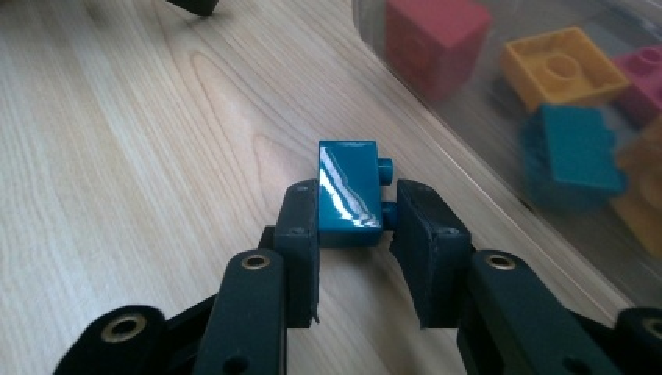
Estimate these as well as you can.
- Jaw opening for the small blue brick at (355, 174)? In centimetres, please.
= 1.6
- Length of the small blue brick at (355, 174) (longest side)? In centimetres, please.
= 3.0
